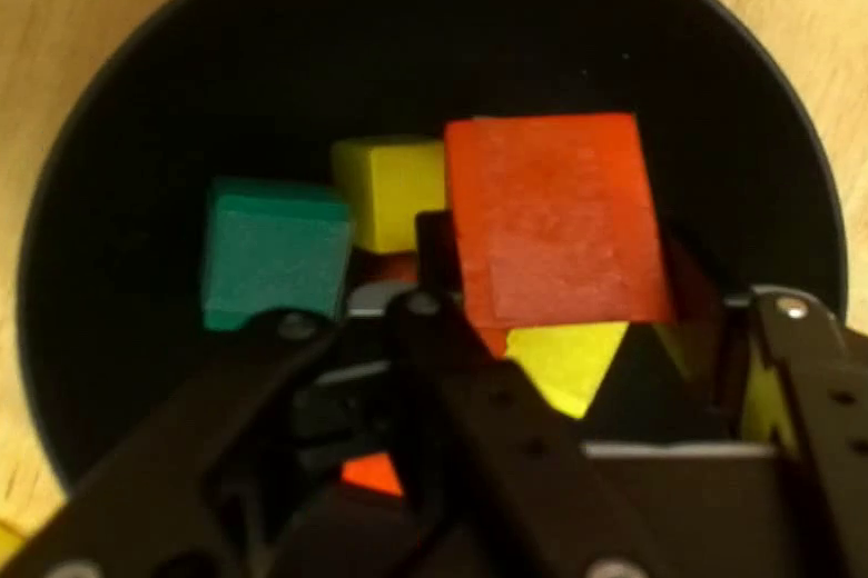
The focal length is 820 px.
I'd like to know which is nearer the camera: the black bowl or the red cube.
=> The red cube
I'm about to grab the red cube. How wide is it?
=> 39 millimeters
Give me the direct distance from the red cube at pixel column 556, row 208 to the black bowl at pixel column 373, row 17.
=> 72 millimeters
